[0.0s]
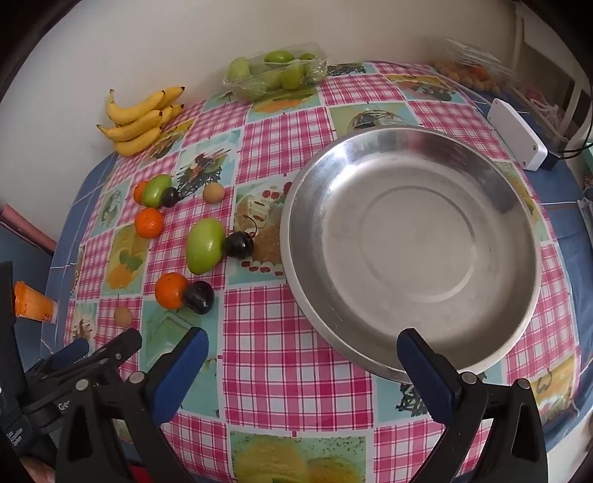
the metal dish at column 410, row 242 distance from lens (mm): 183
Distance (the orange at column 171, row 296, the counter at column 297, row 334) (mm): 121
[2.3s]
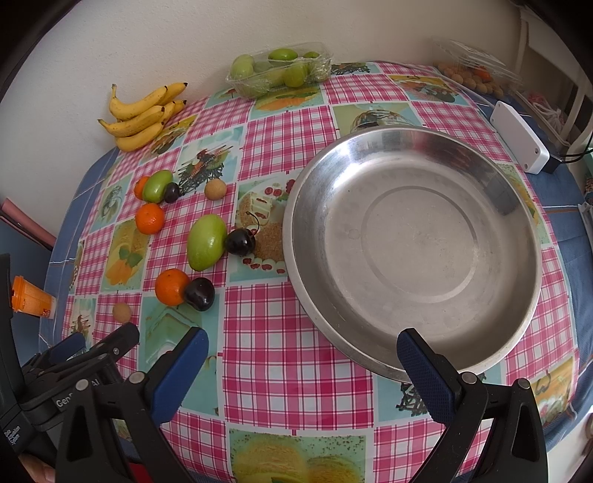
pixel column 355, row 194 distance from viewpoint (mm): 209
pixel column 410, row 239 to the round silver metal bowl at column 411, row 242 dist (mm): 3
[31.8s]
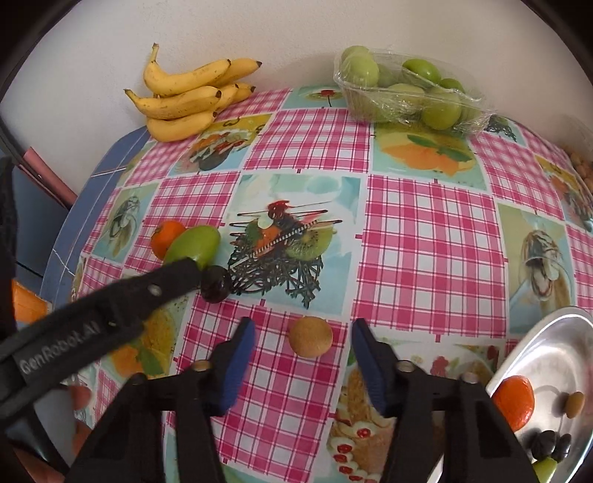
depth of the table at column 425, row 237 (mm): 152
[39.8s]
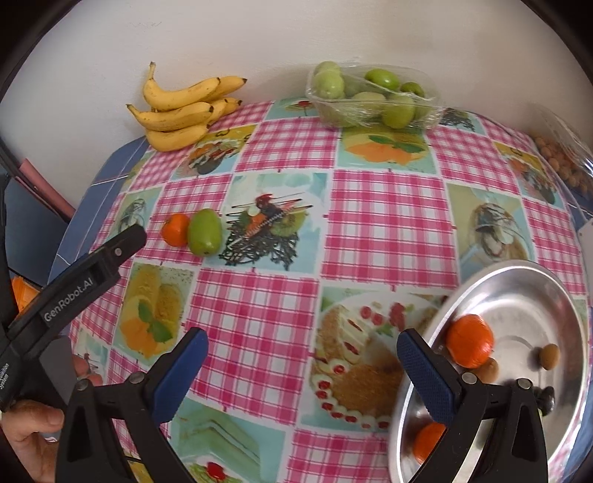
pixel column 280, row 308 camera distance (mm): 189
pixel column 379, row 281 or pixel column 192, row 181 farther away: pixel column 192, row 181
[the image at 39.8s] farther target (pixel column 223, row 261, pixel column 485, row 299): pixel column 223, row 261
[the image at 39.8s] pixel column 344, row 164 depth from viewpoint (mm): 237
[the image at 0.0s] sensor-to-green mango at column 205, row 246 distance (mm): 190
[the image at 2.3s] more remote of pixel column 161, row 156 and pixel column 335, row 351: pixel column 161, row 156
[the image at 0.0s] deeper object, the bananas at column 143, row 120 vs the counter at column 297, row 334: bananas
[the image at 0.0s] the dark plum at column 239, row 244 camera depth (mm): 194
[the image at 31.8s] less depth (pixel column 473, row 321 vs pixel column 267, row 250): pixel column 473, row 321
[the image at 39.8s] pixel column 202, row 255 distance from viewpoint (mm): 209
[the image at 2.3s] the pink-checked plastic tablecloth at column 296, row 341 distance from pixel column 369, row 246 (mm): 100
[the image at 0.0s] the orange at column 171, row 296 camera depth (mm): 187
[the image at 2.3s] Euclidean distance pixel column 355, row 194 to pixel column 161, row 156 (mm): 349
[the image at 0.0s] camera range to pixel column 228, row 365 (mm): 177
